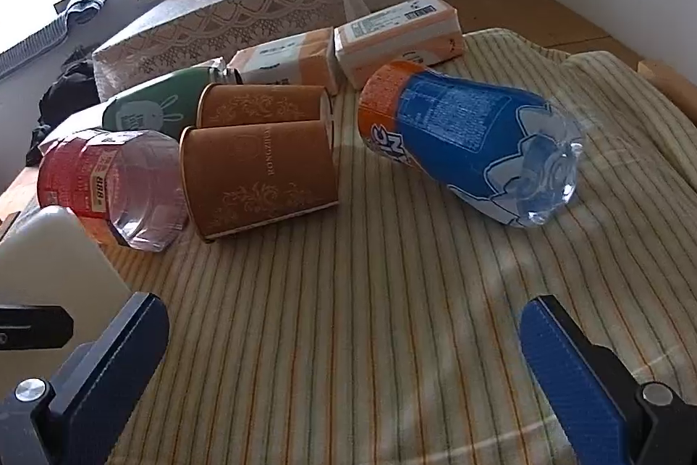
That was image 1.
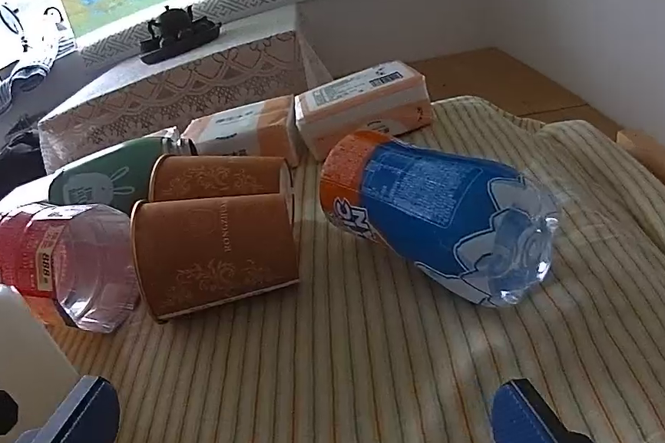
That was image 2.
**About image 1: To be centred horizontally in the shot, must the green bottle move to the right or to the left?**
Right

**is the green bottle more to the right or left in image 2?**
Left

